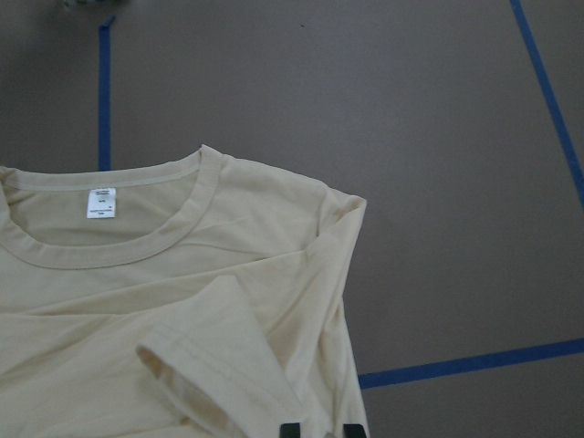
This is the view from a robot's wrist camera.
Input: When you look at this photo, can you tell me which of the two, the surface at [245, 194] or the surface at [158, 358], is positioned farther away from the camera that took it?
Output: surface at [245, 194]
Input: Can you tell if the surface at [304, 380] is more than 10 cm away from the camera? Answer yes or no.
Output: yes
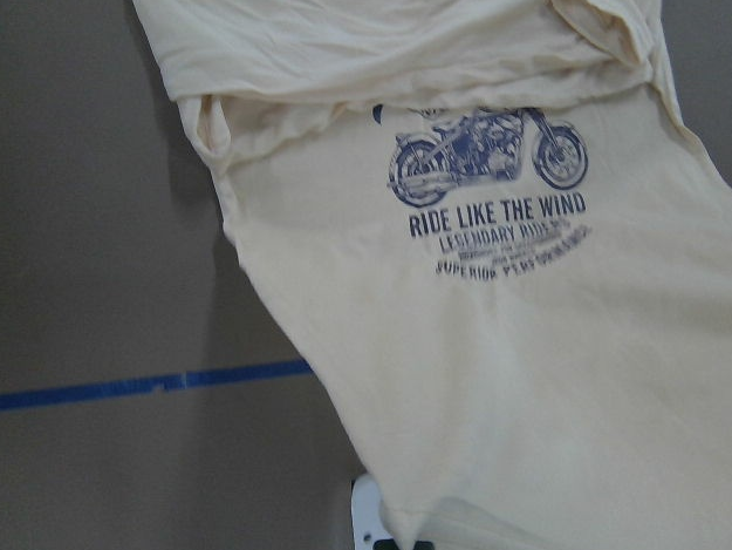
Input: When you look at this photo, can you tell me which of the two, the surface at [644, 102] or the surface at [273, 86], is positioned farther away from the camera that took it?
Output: surface at [644, 102]
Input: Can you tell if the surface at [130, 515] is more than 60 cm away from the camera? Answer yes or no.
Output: no
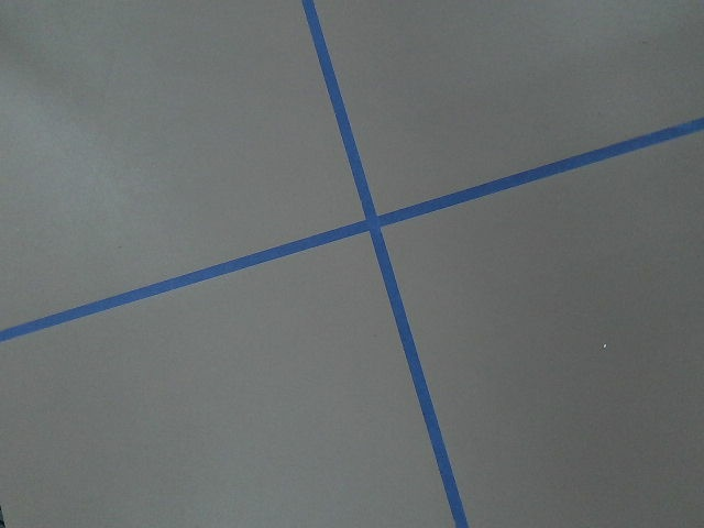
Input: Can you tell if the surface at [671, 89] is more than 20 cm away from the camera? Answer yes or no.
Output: yes
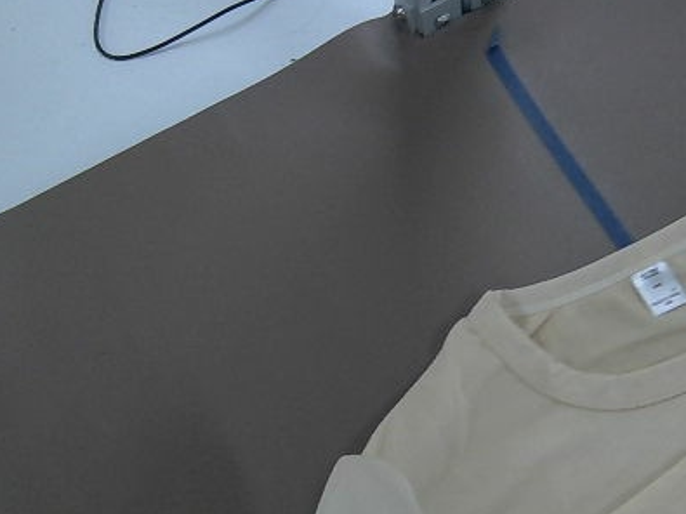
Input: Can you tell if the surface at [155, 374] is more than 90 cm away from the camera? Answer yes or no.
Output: no
